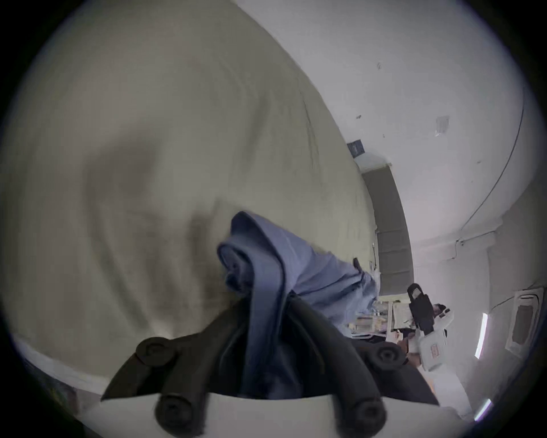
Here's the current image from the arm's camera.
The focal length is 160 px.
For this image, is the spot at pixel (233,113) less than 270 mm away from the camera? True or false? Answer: true
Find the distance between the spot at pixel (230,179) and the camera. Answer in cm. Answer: 12.9 cm
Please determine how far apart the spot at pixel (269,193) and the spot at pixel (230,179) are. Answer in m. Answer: 0.052 m
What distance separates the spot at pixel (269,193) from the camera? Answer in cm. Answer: 17.0 cm
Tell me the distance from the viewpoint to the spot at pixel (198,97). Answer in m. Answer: 0.105 m
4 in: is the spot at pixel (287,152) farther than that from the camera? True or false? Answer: true
